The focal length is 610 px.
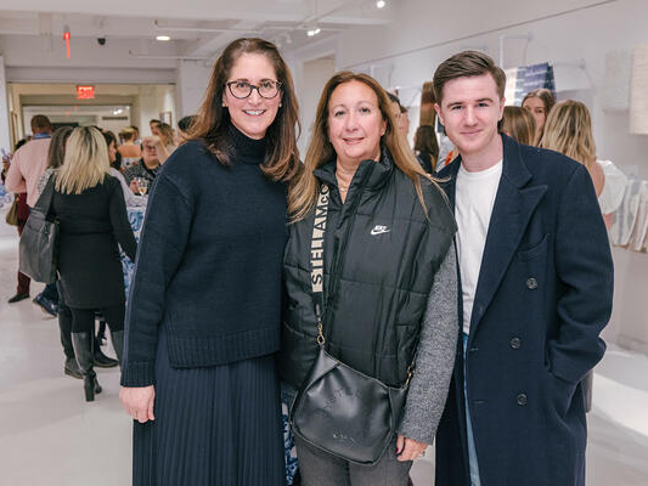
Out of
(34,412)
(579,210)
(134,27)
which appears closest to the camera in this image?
(579,210)

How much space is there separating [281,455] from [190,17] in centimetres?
648

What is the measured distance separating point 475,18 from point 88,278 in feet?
14.7

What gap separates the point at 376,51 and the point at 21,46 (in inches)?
295

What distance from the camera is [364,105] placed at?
5.38 ft

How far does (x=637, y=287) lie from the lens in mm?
4561

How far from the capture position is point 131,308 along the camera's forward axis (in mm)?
1612

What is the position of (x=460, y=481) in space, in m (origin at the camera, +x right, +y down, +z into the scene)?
(0.39, 0.68, 1.75)

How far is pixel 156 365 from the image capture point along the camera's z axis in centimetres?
168

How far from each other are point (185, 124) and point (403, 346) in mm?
3347

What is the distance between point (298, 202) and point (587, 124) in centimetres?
236

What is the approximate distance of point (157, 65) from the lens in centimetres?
1320

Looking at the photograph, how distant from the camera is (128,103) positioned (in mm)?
19773

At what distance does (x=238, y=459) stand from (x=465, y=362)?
0.69 m

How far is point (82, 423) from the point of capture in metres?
3.57

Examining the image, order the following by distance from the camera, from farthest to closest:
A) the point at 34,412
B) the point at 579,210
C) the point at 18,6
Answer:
the point at 18,6 → the point at 34,412 → the point at 579,210

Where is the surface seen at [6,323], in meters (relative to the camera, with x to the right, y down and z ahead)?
(-2.92, 0.74, 5.72)

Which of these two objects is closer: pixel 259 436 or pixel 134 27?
pixel 259 436

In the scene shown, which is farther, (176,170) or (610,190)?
(610,190)

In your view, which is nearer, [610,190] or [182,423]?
[182,423]

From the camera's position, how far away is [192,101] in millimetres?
13067

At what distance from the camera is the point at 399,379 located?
1.58 metres

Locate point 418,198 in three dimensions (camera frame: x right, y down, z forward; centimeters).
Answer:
(25, -12, 161)
